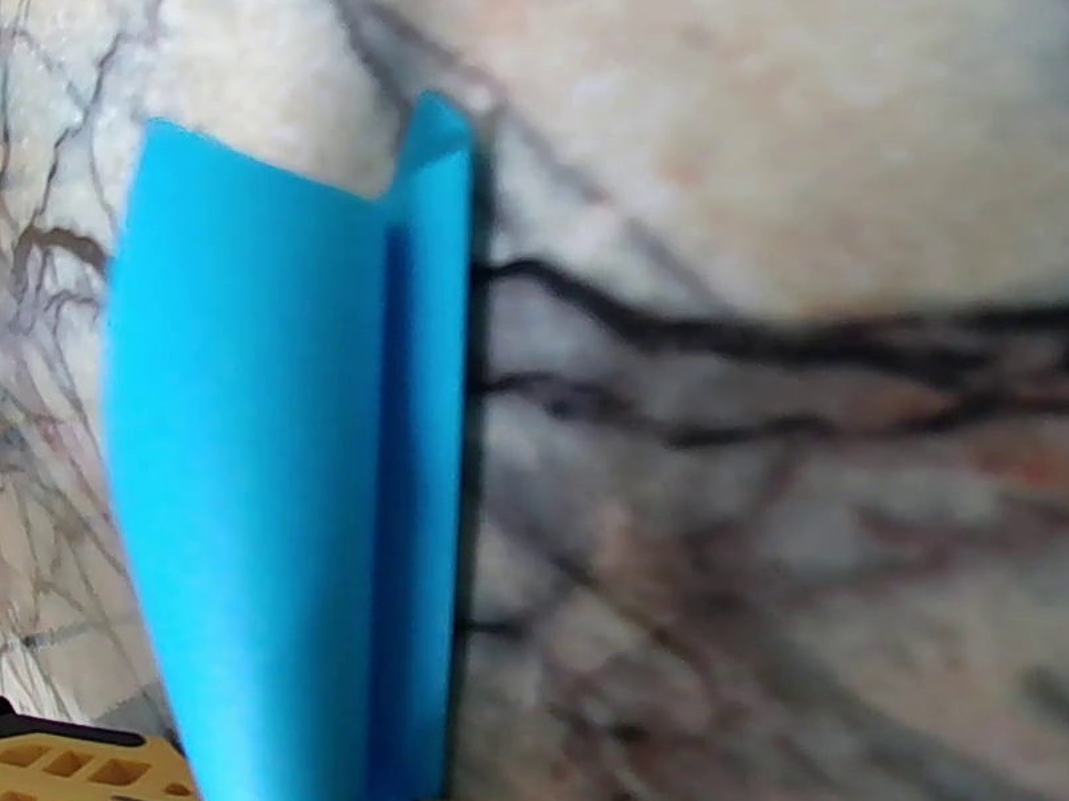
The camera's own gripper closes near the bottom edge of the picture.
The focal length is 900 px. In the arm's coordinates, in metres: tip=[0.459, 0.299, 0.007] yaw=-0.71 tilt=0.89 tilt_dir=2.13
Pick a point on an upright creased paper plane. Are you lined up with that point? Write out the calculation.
Upright creased paper plane: pixel (287, 495)
Going straight down, the gripper lands at: (440, 774)
Offset right in the picture ≈ -0.004 m
Offset up in the picture ≈ 0.037 m
Picture right, in the arm's axes = (cos(yaw), sin(yaw)) = (cos(-0.71), sin(-0.71)) = (0.758, -0.652)
Picture up, in the arm's axes = (-sin(yaw), cos(yaw)) = (0.652, 0.758)
Move = offset right × picture right + offset up × picture up = -0.004 × (0.758, -0.652) + 0.037 × (0.652, 0.758) = (0.021, 0.031) m
Goal = tip + move = (0.459, 0.299) + (0.021, 0.031) = (0.480, 0.330) m
Distance to move = √(0.021² + 0.031²) = 0.037 m
Lined up (within 0.02 m)? 0.037 ≥ 0.02, so no
